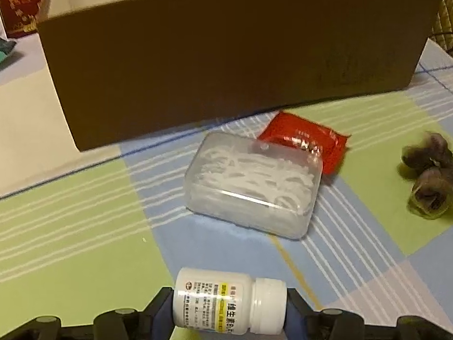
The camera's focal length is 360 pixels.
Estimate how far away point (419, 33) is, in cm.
27.8
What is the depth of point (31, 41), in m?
0.384
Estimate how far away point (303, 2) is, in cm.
22.5
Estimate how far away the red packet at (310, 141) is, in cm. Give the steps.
Real size ~ 6.3 cm
Opposite edges: (271, 120), (342, 159)
Size in the image = sqrt((342 - 271)**2 + (159 - 120)**2) = 81 px
Depth = focal length * real size / size in the image = 360 * 6.3 / 81 = 28.0 cm
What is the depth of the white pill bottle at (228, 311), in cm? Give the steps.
Real size ~ 2.4 cm
Opposite edges: (226, 334), (233, 272)
Size in the image = sqrt((233 - 226)**2 + (334 - 272)**2) = 62 px
Depth = focal length * real size / size in the image = 360 * 2.4 / 62 = 13.9 cm
